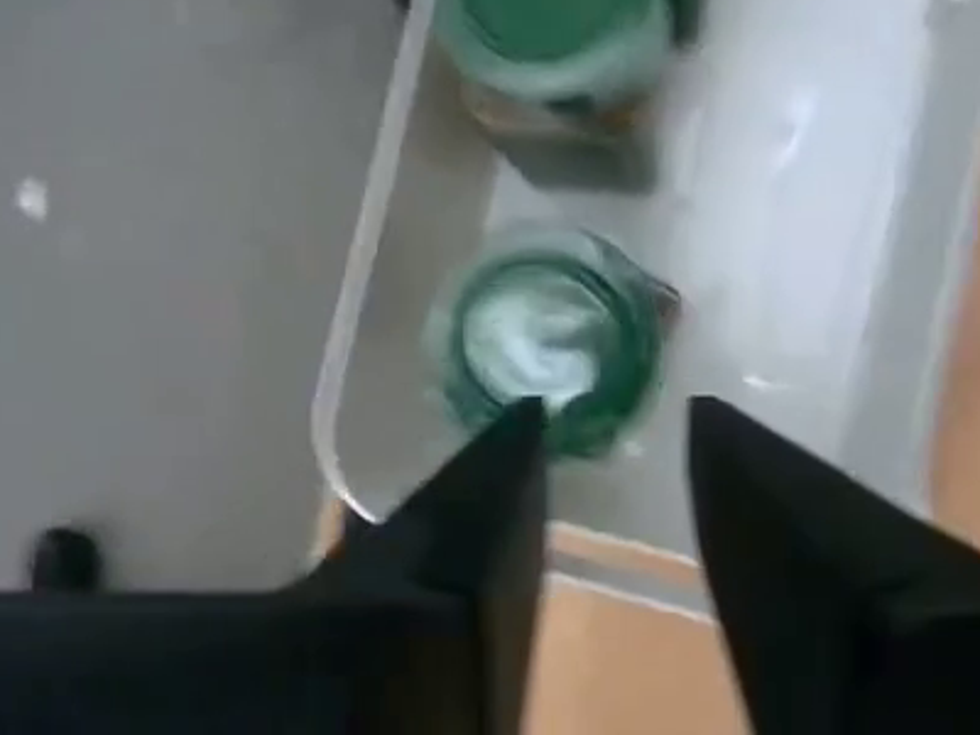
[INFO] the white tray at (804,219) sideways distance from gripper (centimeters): 6.8 to the right
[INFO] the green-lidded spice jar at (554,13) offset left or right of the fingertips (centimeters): 0.9 to the left
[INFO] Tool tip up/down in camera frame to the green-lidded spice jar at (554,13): up
